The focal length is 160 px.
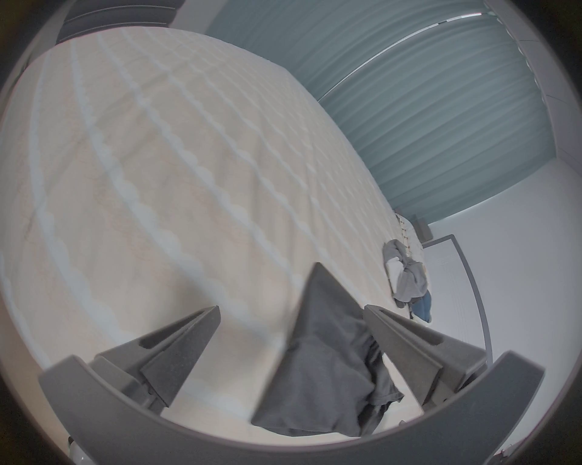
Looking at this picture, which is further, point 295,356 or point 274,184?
point 274,184

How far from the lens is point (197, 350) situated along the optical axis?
6.2cm

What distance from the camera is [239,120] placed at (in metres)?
0.230

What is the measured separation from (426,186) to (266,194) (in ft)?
5.759

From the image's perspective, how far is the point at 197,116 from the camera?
6.76 inches

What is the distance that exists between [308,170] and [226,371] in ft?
1.141

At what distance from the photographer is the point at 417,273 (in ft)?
1.489

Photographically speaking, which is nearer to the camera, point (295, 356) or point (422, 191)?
point (295, 356)

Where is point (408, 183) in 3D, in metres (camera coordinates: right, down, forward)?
(1.165, -0.486, 1.294)

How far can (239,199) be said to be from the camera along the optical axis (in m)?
0.177

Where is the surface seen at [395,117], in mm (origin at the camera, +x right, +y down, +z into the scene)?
(889, -978, 989)

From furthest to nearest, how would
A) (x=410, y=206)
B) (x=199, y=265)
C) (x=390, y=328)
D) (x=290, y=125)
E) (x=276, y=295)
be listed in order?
(x=410, y=206), (x=290, y=125), (x=276, y=295), (x=199, y=265), (x=390, y=328)

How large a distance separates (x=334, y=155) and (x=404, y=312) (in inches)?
26.76

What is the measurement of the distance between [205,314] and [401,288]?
0.542 m

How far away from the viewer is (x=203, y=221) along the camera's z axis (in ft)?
0.456

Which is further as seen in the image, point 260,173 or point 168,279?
point 260,173

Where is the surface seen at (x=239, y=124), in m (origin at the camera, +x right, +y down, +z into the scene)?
(-0.085, -0.183, 0.228)

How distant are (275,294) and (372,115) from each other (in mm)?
1572

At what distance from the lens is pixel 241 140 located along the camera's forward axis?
21.6 centimetres

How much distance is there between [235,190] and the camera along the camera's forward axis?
0.587 ft

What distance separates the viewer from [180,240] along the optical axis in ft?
0.389

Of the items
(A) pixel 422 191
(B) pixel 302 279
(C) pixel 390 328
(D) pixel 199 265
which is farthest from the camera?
(A) pixel 422 191

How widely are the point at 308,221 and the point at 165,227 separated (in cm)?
19.8
